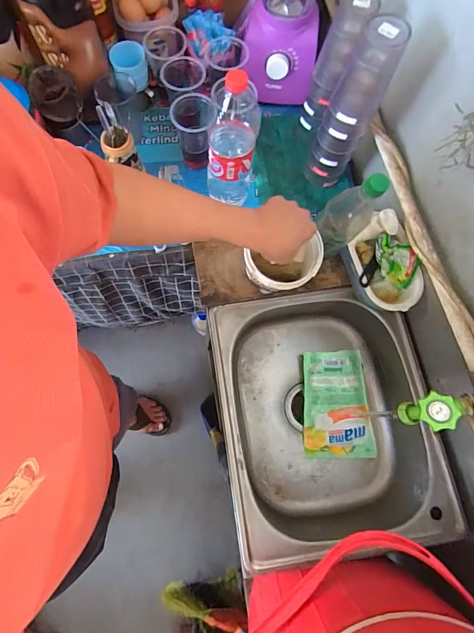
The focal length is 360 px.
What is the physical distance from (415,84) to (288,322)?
0.536m

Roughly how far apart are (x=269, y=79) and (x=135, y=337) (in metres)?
1.063

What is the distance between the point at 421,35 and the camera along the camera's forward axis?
54.0cm

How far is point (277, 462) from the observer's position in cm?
83.9

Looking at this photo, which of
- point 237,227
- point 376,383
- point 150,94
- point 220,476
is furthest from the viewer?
point 220,476

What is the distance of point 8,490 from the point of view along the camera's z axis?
0.223m

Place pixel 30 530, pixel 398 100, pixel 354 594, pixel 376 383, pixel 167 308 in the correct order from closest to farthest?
pixel 30 530 → pixel 354 594 → pixel 398 100 → pixel 376 383 → pixel 167 308

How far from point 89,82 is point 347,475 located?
1.006 meters

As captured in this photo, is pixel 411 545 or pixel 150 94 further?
pixel 150 94

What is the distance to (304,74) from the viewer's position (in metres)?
0.756

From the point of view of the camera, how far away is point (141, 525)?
1.306 metres

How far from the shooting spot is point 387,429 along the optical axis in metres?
0.847

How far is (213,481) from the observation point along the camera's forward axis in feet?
4.411

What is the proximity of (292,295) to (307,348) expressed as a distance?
18.2 centimetres

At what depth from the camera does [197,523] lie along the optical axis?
4.297 ft

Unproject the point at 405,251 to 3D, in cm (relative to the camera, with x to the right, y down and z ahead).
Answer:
(30.2, -12.2, 65.9)

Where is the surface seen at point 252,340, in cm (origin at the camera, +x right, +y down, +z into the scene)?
(3.3, 4.9, 88.0)

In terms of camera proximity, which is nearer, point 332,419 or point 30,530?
point 30,530

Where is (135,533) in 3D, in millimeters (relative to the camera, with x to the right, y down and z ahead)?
(-352, 728, 1297)

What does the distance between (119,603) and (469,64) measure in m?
1.667

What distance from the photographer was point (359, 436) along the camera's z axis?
2.766 feet

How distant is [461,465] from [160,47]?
1.045m

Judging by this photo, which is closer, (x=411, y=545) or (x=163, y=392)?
(x=411, y=545)
